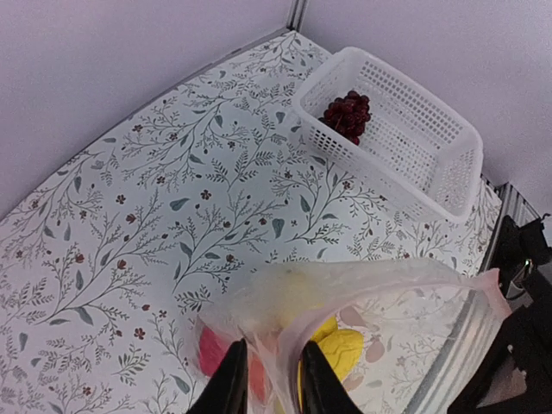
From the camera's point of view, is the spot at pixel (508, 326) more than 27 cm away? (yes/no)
No

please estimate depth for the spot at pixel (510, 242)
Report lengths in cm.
Roughly 49 cm

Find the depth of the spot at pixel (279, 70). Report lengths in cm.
Roughly 62 cm

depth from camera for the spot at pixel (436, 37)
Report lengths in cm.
Roughly 51 cm

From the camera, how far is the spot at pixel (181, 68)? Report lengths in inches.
Roughly 22 in

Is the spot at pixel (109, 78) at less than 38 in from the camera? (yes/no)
Yes

